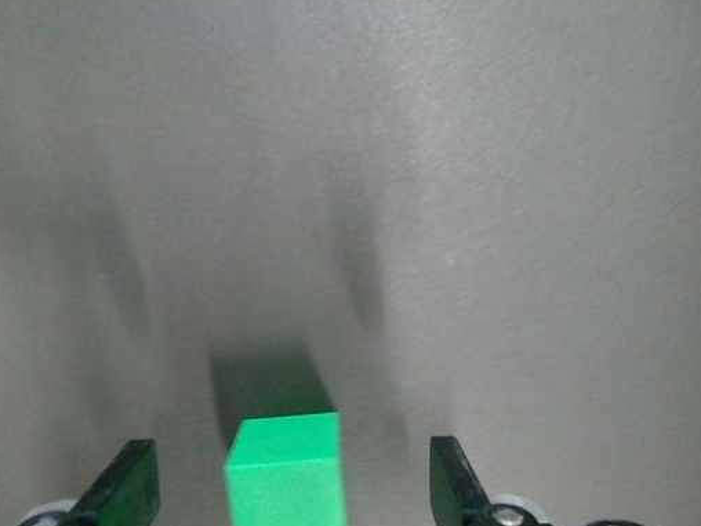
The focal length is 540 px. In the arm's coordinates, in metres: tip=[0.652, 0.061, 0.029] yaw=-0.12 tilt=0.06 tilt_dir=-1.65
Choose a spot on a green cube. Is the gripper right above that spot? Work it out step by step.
Green cube: at (283, 470)
Going straight down, the gripper lands at: (295, 478)
Error right in the picture: about -0.004 m
Error up in the picture: about 0.005 m
Picture right, in the arm's axes = (cos(yaw), sin(yaw)) = (cos(-0.12), sin(-0.12)) = (0.993, -0.120)
Picture up, in the arm's axes = (-sin(yaw), cos(yaw)) = (0.120, 0.993)
Move = error right * picture right + error up * picture up = -0.004 * (0.993, -0.120) + 0.005 * (0.120, 0.993) = (-0.003, 0.005) m
Target = tip + move = (0.652, 0.061) + (-0.003, 0.005) = (0.649, 0.066) m
Distance to move = sqrt((-0.003)^2 + 0.005^2) = 0.006 m
Lined up (within 0.02 m)? 0.006 < 0.02, so yes
